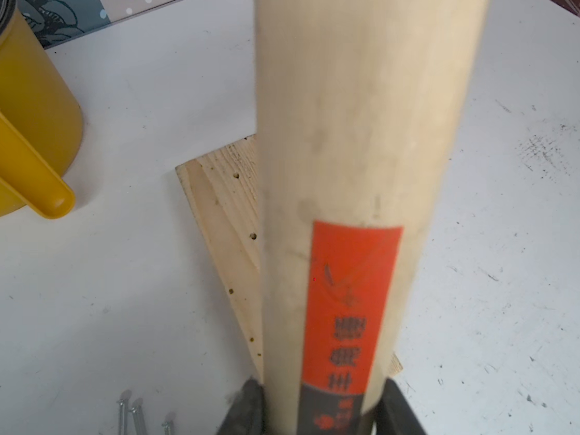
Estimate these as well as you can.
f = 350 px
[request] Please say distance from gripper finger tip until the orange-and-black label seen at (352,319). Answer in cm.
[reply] 4.3
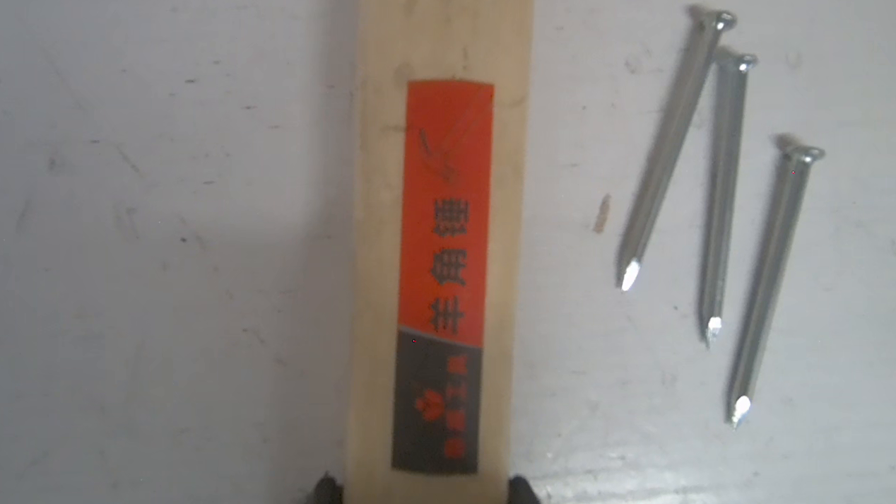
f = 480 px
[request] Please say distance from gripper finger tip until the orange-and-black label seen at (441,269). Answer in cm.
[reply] 4.6
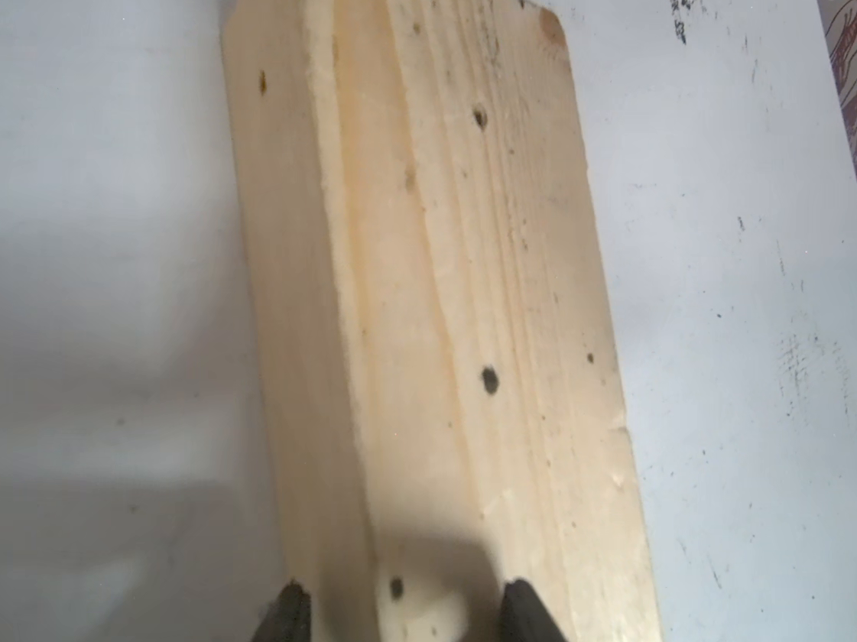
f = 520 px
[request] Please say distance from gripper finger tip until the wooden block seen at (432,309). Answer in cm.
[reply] 5.1
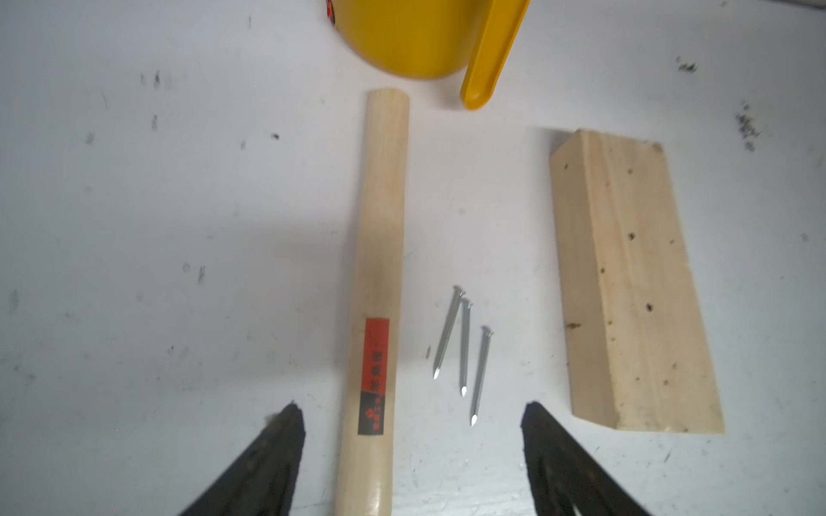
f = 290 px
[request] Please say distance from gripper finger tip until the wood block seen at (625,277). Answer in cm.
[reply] 18.4
